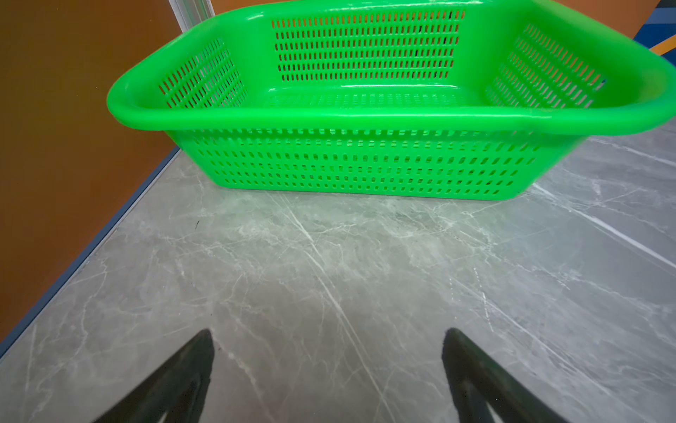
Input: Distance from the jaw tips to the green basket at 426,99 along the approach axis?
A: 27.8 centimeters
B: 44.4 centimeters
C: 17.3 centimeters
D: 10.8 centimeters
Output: A
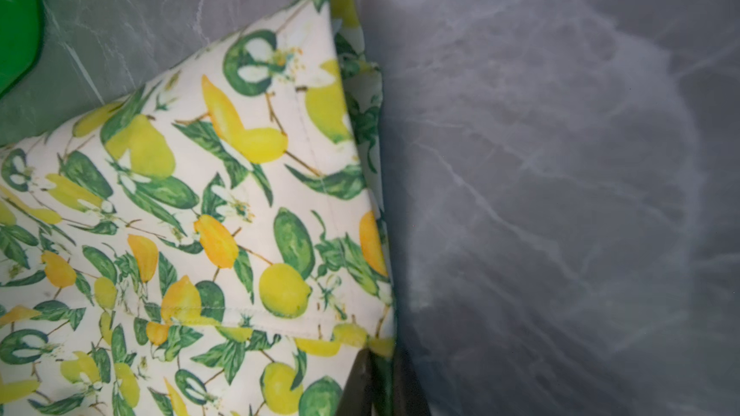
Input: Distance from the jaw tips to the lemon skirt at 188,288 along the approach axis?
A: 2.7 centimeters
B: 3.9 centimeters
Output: B
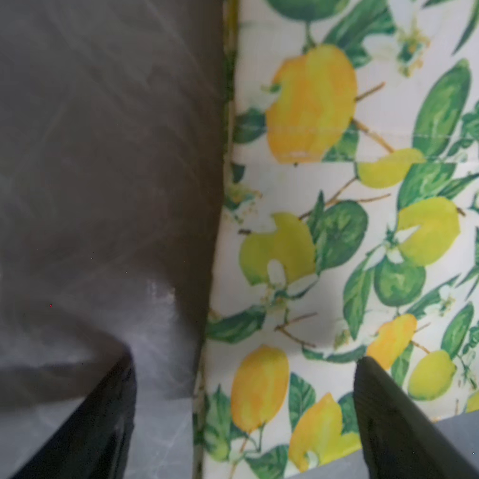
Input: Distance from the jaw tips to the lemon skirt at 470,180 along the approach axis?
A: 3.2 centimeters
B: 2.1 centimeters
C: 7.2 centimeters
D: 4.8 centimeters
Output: A
